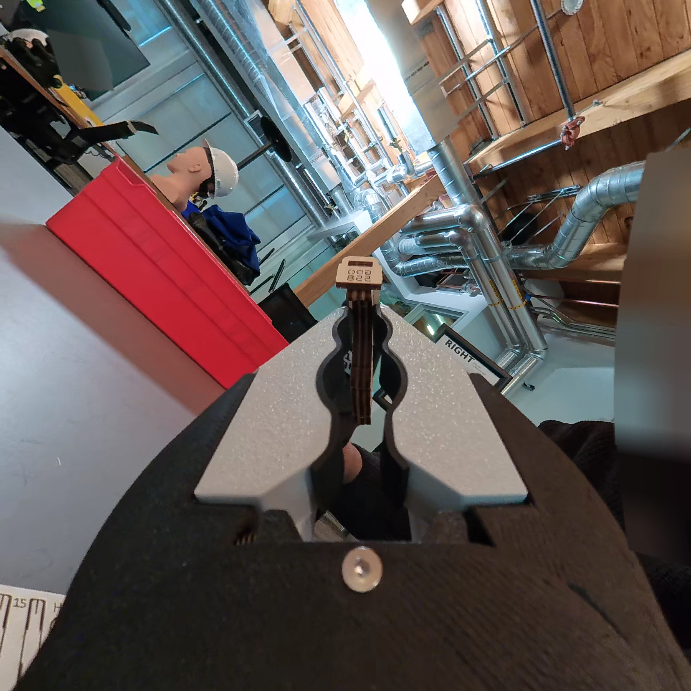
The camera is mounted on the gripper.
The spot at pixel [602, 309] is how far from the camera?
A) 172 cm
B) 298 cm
B) 298 cm
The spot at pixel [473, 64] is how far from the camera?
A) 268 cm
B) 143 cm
A) 268 cm
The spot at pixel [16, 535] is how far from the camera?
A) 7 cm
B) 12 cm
B) 12 cm
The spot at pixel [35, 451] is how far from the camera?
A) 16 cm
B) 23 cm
A) 16 cm
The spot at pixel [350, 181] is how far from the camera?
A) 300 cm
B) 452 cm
B) 452 cm
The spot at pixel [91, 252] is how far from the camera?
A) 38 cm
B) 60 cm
A) 38 cm
